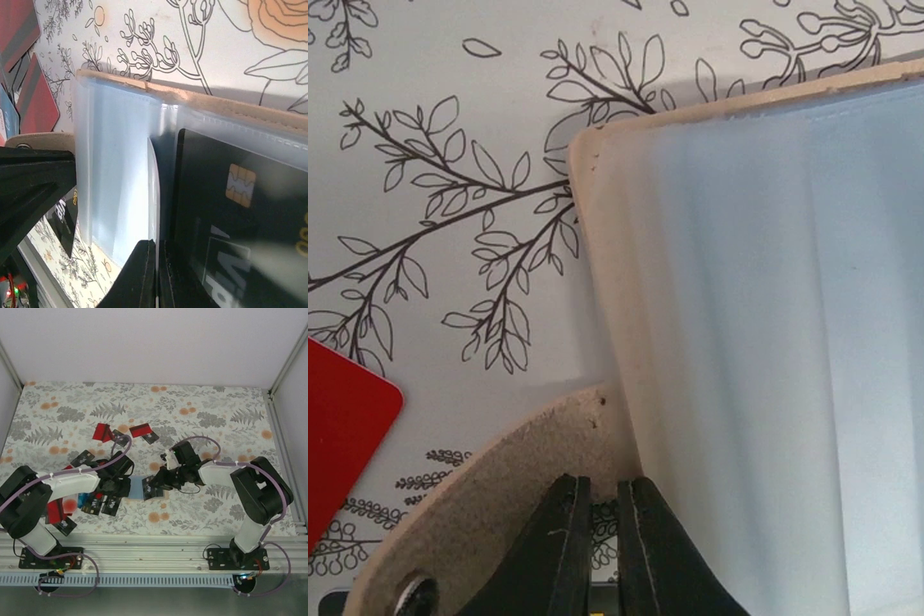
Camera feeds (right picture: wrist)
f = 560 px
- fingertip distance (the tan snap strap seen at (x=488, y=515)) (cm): 2
